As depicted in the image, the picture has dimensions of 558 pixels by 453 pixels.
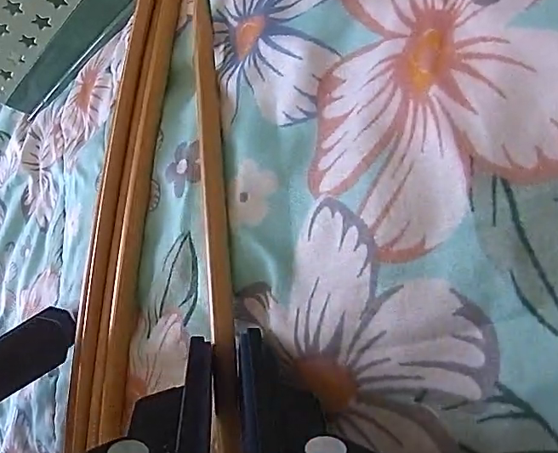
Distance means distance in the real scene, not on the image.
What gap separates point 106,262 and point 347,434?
0.108 m

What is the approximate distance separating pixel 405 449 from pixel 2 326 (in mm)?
263

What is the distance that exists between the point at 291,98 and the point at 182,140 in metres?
0.048

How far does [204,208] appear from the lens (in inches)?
5.52

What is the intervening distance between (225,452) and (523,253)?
8.1cm

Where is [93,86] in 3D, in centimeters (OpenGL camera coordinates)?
(-8.3, 6.4, -21.9)

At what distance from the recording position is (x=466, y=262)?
8.4cm

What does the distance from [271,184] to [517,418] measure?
79 millimetres

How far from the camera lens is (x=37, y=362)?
16.5 cm

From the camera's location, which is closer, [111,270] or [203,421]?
[203,421]

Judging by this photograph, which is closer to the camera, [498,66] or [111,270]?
[498,66]

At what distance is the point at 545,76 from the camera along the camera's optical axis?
7.6cm

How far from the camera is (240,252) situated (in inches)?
5.25

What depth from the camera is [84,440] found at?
16.8cm

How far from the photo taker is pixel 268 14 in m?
0.138

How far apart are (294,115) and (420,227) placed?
4.7 centimetres

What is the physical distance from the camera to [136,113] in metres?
0.175

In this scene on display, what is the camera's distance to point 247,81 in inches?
5.52

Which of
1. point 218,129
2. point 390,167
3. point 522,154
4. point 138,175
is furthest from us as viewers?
point 138,175

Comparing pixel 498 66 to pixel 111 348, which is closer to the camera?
pixel 498 66

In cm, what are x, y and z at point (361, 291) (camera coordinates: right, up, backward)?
(1.6, -1.3, -10.2)

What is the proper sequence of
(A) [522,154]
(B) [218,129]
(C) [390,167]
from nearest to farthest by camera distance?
(A) [522,154] → (C) [390,167] → (B) [218,129]

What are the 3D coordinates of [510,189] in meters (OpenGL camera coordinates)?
(0.038, 0.006, -0.079)
